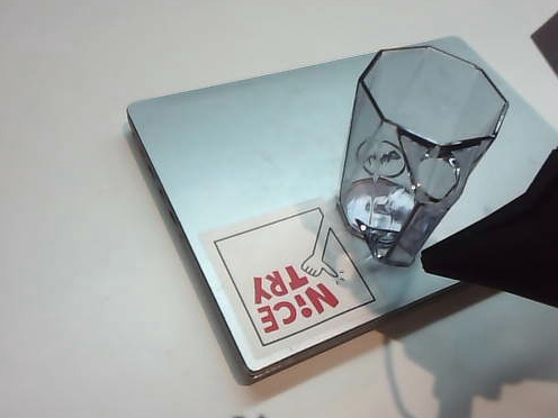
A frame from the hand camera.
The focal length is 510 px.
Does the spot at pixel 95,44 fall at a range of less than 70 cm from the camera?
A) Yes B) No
A)
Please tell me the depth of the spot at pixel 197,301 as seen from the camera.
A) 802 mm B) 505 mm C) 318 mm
C)
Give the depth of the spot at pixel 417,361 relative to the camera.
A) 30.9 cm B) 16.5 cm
A)
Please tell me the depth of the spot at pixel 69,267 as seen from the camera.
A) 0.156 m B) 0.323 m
B)
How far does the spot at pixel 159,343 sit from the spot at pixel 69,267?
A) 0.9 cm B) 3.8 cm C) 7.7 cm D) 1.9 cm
C)
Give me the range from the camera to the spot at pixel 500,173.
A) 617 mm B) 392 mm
B)
